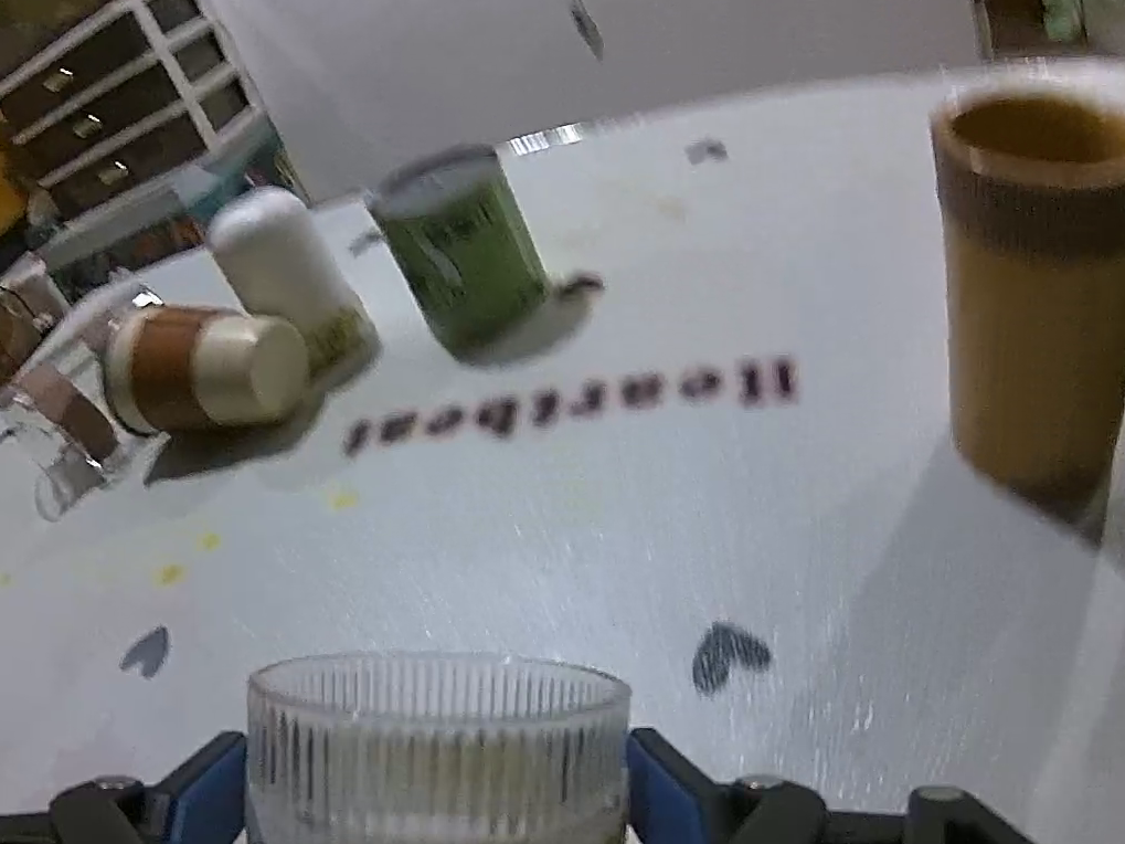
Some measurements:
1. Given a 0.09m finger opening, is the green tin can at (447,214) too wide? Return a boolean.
false
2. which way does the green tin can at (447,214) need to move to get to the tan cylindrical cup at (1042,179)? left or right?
right
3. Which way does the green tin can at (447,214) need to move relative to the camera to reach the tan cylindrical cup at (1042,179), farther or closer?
closer
